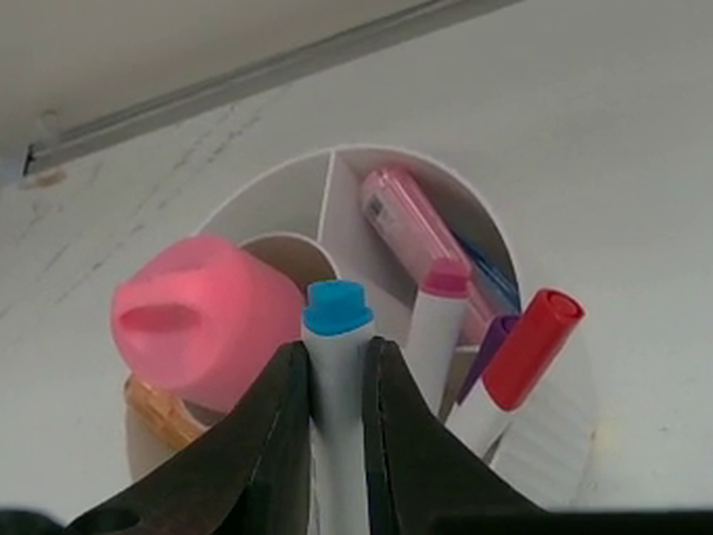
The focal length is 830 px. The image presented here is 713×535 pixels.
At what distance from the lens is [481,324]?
0.22 meters

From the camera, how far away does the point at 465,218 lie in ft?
0.84

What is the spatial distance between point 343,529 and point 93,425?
1.014ft

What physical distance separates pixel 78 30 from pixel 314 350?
397 mm

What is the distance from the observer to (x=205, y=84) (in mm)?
498

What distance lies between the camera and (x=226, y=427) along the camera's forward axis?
103 mm

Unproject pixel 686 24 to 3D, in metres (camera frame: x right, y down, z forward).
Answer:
(0.138, -0.102, 0.340)

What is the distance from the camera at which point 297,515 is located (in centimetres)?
11.1

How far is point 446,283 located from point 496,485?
0.417 feet

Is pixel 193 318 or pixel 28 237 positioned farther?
pixel 28 237

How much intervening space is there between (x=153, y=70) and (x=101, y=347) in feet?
0.57

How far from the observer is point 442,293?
21.2 centimetres

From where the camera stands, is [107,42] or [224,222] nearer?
[224,222]

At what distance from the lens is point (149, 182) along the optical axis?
480 mm

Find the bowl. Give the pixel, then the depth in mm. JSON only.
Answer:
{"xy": [550, 446], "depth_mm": 241}

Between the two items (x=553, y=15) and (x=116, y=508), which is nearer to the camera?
(x=116, y=508)

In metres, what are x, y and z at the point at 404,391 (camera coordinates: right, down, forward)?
(0.007, 0.017, 0.116)

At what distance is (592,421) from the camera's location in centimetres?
27.9
